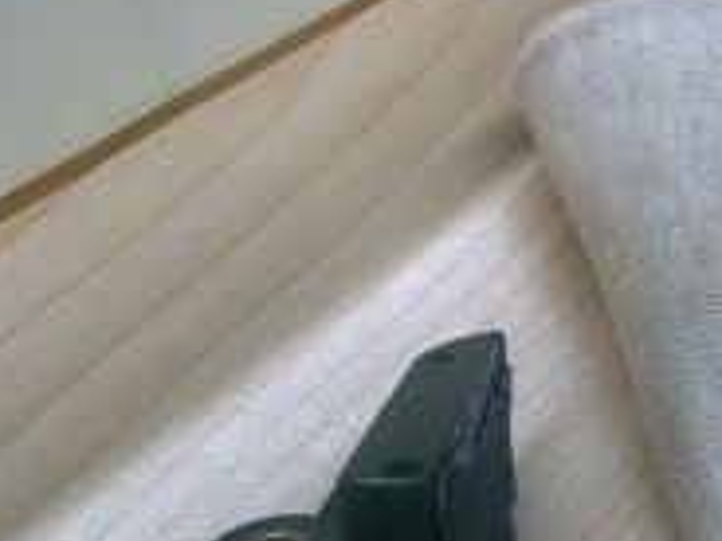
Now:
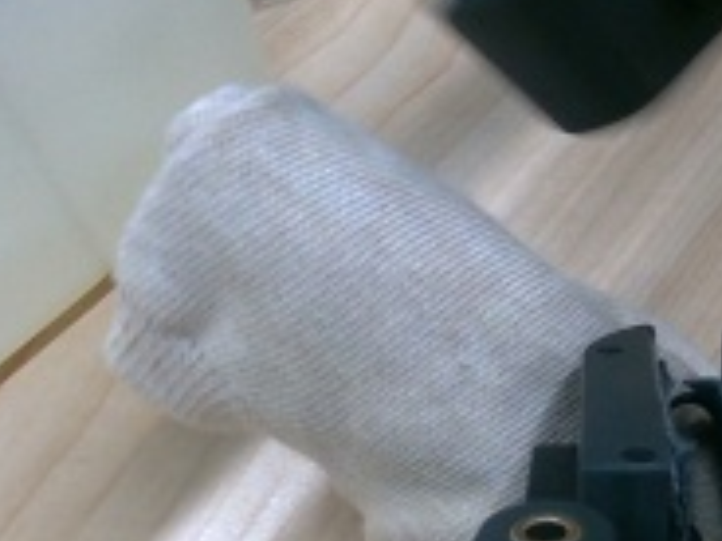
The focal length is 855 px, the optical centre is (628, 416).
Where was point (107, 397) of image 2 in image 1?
[445, 50]
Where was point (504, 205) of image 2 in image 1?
out of view
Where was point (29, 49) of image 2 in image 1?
out of view
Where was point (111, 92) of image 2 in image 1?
out of view
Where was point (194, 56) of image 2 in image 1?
out of view
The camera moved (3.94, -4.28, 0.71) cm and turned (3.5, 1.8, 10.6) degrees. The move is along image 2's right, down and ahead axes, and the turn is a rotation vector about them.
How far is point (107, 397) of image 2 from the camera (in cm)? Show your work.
Match in image 1: (445, 50)
Lens distortion: small
With the camera's turn undone = (445, 50) rotated by (-3.5, -1.8, -10.6) degrees = (363, 149)
Disparity in x = 363 - 107 = 256 px
Pixels from centre = 363 - 628 = -265 px
Depth = (focal length × move right - pixels from centre × move ahead) / disparity = (855 × 3.94 - (-265) × 0.71) / 256 = (3368.7 - (-188.15)) / 256 = 3556.85 / 256 = 13.9 cm
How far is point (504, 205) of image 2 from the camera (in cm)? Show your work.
Match in image 1: out of view, so can't triangulate
Depth ≈ 16.6 cm
